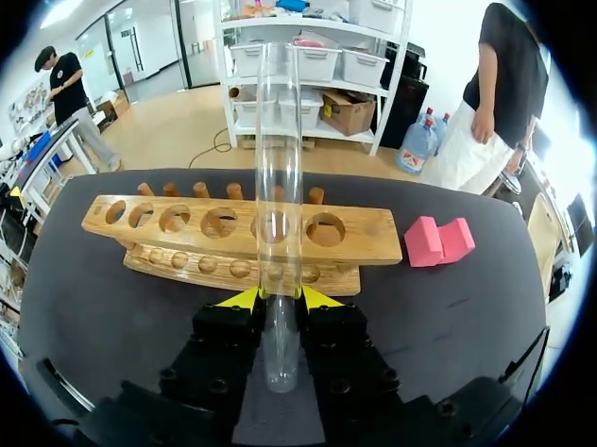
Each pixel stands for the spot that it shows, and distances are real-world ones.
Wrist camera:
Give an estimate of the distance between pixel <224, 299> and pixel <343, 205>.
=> about 0.162 m
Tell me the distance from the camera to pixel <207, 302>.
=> about 0.156 m
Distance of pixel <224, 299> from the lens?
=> about 0.160 m
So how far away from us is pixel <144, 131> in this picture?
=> about 1.690 m
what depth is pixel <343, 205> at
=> about 0.228 m
